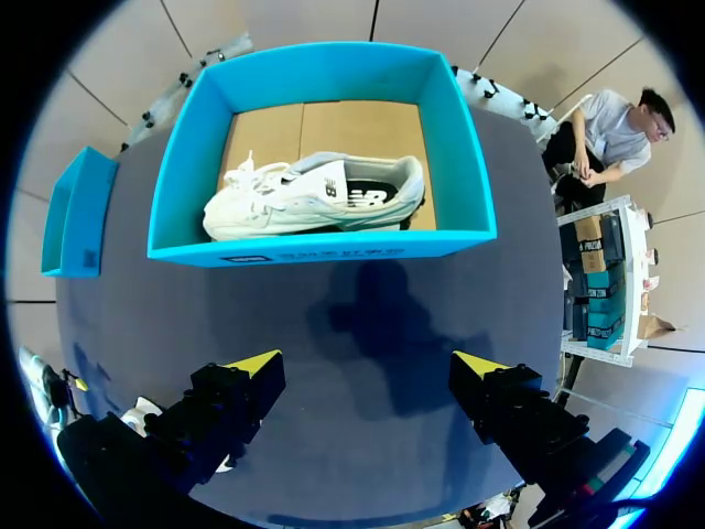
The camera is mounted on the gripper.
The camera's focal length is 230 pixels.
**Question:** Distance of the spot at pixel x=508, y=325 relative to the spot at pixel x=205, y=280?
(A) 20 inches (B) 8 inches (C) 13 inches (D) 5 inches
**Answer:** A

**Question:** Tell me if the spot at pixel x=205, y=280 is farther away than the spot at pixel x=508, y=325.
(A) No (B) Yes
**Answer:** A

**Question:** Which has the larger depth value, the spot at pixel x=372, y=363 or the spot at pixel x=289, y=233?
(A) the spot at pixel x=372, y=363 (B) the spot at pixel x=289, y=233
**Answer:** A

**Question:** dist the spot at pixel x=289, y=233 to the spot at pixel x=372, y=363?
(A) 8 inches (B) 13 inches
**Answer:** A

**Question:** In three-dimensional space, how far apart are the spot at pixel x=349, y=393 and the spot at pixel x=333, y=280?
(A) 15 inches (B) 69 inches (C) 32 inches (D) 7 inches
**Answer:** D

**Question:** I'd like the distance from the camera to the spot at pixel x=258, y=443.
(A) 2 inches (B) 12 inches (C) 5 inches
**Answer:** B

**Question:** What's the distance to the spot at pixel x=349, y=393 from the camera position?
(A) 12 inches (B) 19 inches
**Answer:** A

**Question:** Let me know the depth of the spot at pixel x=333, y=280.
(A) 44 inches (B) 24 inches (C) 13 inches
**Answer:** C

